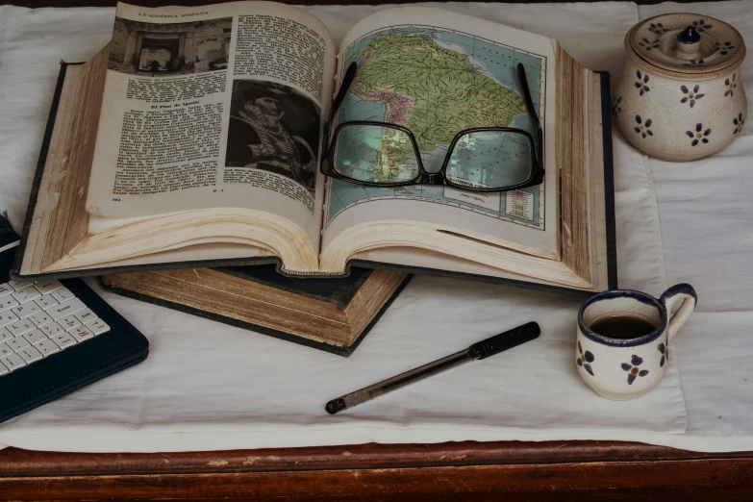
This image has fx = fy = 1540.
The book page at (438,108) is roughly one hundred seventy-two millimetres across.
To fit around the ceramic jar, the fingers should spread one hundred one millimetres.
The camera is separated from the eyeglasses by nine hundred ninety-nine millimetres.
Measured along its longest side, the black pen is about one hundred forty-one millimetres.
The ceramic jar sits one thousand forty-one millimetres from the camera.
